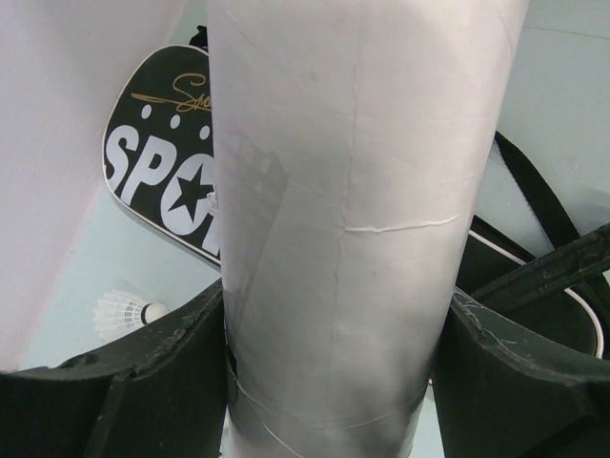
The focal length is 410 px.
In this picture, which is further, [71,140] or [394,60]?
[71,140]

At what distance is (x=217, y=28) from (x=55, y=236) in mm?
715

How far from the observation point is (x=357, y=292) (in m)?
0.079

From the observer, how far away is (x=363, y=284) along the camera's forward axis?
3.09 inches

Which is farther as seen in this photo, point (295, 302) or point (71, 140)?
point (71, 140)

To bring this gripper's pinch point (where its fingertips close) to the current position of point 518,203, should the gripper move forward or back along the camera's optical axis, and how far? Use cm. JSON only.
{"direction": "forward", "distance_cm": 15.2}

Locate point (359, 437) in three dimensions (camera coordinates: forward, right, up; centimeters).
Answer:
(9.7, 1.3, -5.0)

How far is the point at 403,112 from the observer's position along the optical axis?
65 millimetres

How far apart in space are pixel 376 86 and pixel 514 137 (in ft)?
0.983

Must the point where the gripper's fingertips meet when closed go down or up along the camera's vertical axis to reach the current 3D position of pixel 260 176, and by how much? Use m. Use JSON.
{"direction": "up", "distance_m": 0.028}

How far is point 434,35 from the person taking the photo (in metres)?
0.060

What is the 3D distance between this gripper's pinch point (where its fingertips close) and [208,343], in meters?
0.061

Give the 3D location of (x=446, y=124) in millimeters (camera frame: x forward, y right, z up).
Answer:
(67, 24, 18)

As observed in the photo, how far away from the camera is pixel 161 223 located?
0.532 metres

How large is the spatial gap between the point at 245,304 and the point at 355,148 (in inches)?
1.72

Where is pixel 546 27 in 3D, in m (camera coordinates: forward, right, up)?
(0.316, 0.197, 0.165)

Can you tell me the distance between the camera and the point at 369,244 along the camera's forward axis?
0.075 m

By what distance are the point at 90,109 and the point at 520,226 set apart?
0.620m

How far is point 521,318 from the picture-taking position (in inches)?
10.42

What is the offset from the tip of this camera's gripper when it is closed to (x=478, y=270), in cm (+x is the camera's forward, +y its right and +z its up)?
(14.5, 11.8, -1.3)

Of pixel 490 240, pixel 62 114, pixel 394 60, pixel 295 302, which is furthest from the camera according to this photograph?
pixel 62 114

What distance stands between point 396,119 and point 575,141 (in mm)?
293

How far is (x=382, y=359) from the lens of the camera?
8.8cm

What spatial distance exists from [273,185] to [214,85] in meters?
0.022

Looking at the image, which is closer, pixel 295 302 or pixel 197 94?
pixel 295 302

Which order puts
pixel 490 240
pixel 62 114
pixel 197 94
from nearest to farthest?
pixel 490 240, pixel 197 94, pixel 62 114

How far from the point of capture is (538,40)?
0.317 meters
